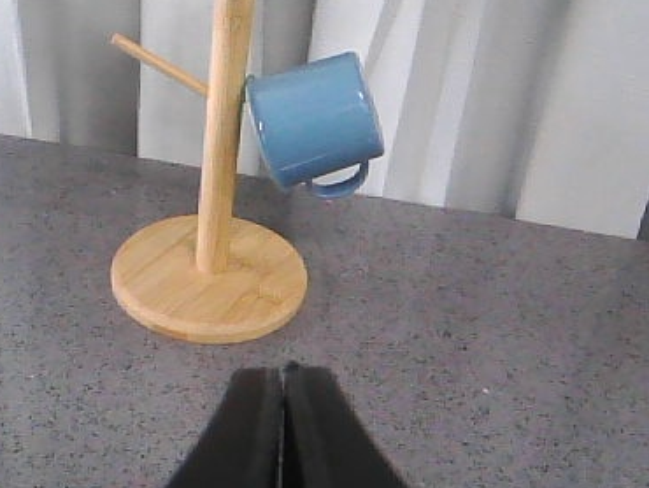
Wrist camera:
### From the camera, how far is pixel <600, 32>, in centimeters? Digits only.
61.6

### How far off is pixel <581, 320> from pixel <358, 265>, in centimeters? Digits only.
15.7

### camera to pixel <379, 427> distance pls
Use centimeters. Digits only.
49.7

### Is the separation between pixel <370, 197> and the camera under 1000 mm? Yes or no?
Yes.

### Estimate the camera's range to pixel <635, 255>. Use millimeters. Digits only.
688

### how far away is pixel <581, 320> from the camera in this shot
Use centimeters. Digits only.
60.9

